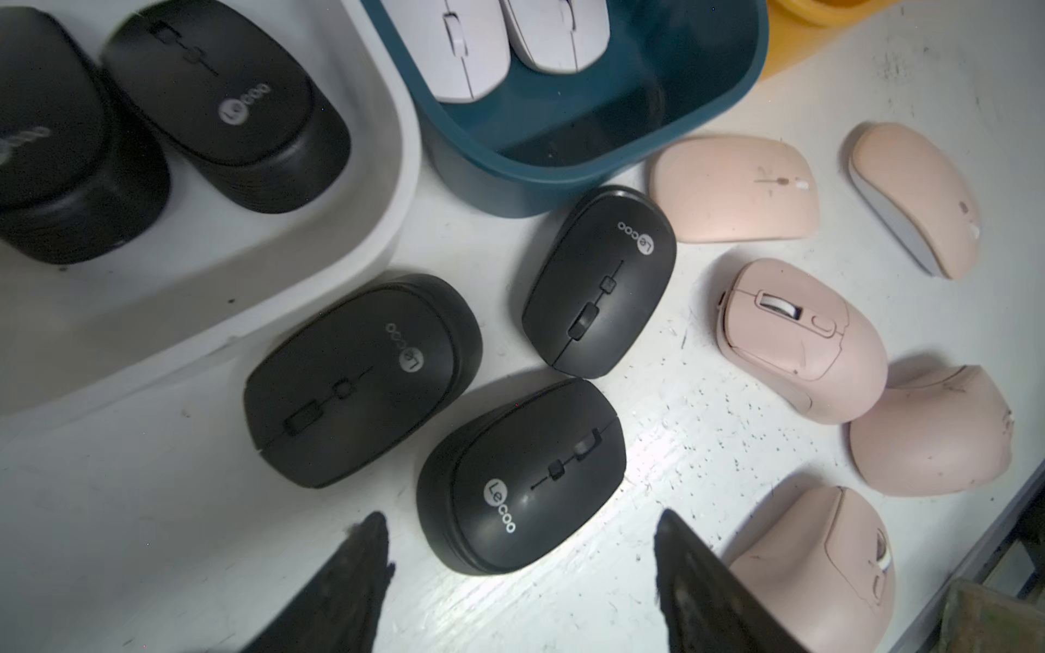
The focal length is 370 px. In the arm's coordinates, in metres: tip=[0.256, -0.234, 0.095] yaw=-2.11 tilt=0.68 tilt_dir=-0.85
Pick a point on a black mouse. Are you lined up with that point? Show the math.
Black mouse: at (508, 481)
Spot straight below the gripper: (488, 478)
Error right in the picture ≈ 0.008 m
Error up in the picture ≈ -0.001 m
Picture right, in the arm's axes = (cos(yaw), sin(yaw)) = (cos(-2.11), sin(-2.11)) = (-0.513, -0.858)
Picture up, in the arm's axes = (-sin(yaw), cos(yaw)) = (0.858, -0.513)
Move = error right × picture right + error up × picture up = 0.008 × (-0.513, -0.858) + (-0.001) × (0.858, -0.513) = (-0.005, -0.006) m
Goal = tip + move = (0.256, -0.234) + (-0.005, -0.006) = (0.251, -0.240) m
Distance to move = √((-0.005)² + (-0.006)²) = 0.008 m
Lined up (within 0.02 m)? 0.008 < 0.02, so yes
